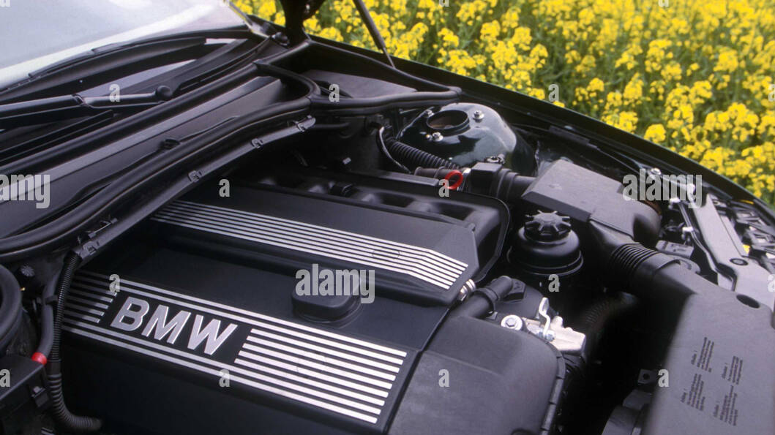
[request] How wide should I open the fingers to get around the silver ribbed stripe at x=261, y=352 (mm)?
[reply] 82 mm
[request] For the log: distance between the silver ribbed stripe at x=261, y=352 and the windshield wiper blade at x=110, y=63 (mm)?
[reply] 497 mm
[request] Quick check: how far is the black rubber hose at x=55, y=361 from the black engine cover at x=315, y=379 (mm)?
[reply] 299 mm
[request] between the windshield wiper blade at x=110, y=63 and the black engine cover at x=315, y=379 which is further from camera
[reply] the windshield wiper blade
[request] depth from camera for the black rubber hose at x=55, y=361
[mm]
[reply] 1156 mm
